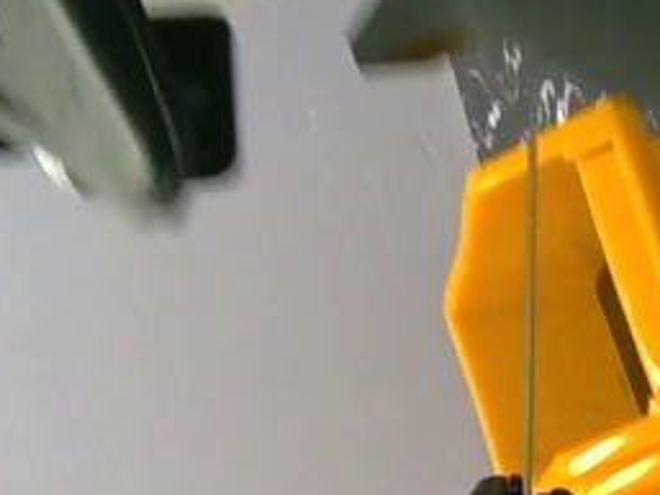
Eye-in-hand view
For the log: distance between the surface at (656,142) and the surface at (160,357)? That's roughly 40.7 cm.
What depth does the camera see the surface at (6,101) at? It's 14.3 cm away.
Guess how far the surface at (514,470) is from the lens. Its depth is about 50.3 cm.
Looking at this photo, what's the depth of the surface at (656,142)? 38.6 cm from the camera.
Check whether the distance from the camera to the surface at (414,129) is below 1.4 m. Yep.
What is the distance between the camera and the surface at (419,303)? Its depth is about 72.7 cm.
